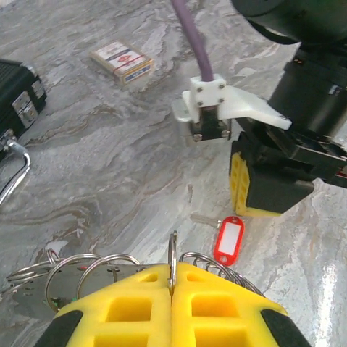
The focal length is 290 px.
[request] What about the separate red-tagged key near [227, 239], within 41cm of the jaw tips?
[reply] Yes.
